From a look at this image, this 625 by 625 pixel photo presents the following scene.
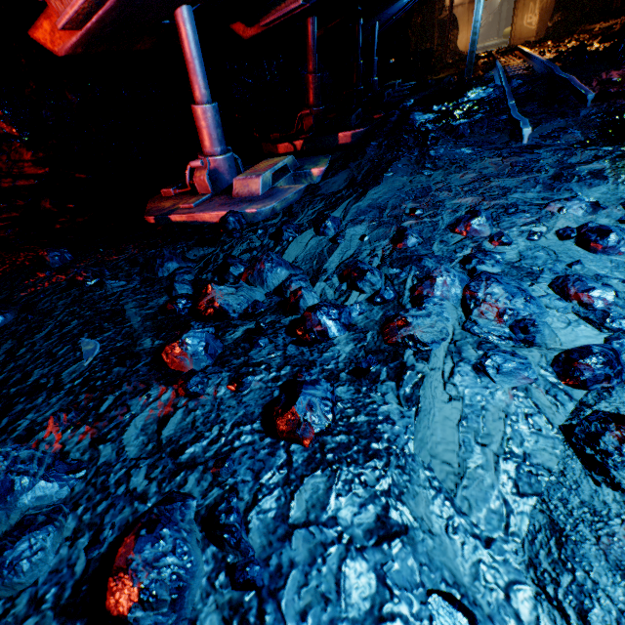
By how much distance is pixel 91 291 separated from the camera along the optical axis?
2.05m

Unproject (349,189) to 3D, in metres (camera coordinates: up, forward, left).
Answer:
(1.19, 3.04, -0.36)

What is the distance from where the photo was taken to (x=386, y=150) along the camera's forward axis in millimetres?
4145

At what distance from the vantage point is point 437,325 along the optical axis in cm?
134

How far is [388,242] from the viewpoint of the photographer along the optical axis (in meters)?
2.12

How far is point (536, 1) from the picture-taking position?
15.5 metres

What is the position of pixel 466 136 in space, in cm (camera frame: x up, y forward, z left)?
(222, 393, -194)

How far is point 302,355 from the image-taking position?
1.35 metres

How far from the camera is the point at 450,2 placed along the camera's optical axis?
1491 centimetres

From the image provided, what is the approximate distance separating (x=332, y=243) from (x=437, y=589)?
6.30 feet

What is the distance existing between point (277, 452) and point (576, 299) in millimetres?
1401

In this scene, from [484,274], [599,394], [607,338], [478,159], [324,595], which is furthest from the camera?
[478,159]

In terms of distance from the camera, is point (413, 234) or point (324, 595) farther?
point (413, 234)

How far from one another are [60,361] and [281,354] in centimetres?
106

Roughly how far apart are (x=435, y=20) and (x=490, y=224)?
2056cm

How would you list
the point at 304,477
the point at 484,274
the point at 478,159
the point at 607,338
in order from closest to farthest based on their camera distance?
the point at 304,477, the point at 607,338, the point at 484,274, the point at 478,159

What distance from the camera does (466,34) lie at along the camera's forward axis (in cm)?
1741

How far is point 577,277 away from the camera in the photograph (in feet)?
4.59

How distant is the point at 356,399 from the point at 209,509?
561 mm

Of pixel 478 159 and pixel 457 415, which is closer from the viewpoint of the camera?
pixel 457 415

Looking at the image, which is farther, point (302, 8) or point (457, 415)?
point (302, 8)

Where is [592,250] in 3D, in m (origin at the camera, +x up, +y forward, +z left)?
(0.33, 1.65, -1.48)

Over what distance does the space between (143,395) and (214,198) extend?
2.60 m
